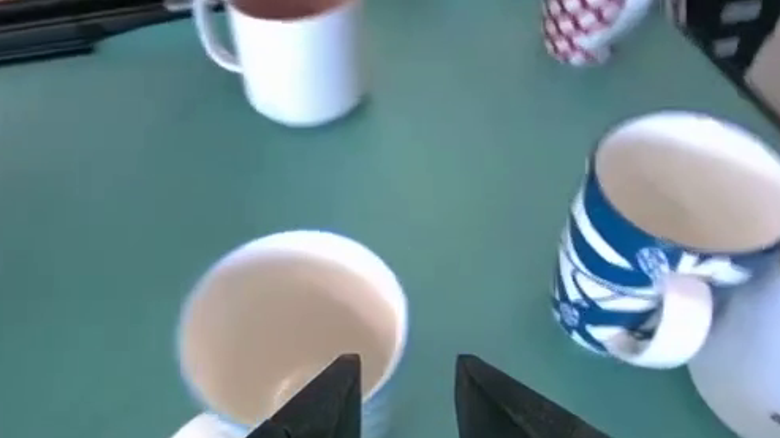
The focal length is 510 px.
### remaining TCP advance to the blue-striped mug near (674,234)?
104 millimeters

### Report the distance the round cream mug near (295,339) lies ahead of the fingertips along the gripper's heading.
117 millimeters

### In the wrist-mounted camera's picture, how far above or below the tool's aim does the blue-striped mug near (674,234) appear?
Up by 5 millimeters

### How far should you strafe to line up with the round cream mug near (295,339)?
Left by 41 millimeters

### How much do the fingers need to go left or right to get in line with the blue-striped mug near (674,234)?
Right by 116 millimeters

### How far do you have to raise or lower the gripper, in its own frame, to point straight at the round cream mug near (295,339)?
Down by 48 millimeters

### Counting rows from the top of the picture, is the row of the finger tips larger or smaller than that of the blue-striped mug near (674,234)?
Larger

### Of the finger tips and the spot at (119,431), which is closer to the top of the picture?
The finger tips

